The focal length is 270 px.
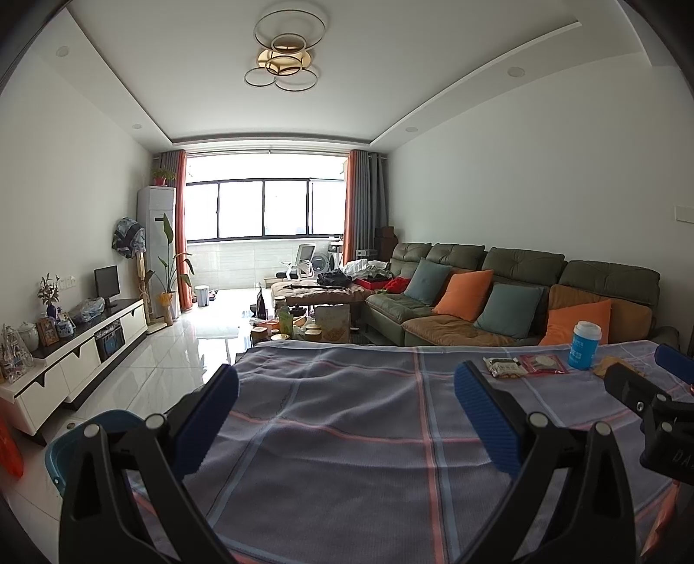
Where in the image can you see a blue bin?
(72, 447)

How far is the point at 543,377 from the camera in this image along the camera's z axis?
0.312 meters

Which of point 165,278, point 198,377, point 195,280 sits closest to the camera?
point 198,377

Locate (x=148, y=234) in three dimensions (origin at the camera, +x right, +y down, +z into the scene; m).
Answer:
(-2.353, -0.633, 2.441)

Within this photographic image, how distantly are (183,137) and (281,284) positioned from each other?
2397 mm

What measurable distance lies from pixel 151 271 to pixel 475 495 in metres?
3.318

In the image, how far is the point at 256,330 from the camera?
107.4 cm

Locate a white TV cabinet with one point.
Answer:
[74, 360]

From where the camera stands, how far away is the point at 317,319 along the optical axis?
118.8 centimetres

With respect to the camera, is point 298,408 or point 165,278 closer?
point 298,408

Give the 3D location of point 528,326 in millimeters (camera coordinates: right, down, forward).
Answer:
(1014, 212, 1253)

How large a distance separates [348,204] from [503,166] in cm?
230.8

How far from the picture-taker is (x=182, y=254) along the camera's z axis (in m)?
2.971

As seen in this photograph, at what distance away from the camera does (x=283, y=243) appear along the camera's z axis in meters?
4.591

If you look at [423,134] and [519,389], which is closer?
[519,389]

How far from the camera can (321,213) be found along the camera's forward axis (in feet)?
15.702

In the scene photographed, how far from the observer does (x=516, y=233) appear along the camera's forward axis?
1.751 meters

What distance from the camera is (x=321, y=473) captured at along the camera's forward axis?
0.185 m

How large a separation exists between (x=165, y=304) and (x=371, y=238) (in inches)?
113.73
